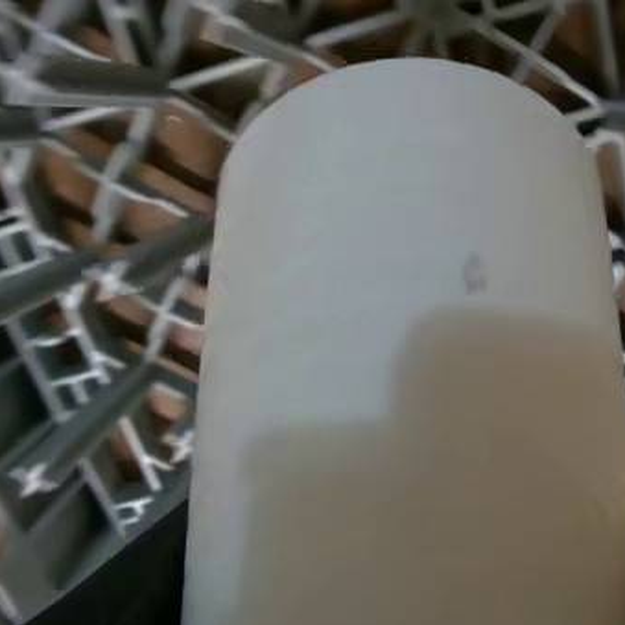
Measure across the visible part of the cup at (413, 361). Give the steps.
Real size ≈ 6.1 cm
Edge pixels: (201, 361), (620, 361)
Size in the image = 620 - 201 = 419 px
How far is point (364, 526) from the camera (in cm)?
6.6
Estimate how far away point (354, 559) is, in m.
0.065
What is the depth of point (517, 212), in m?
0.081
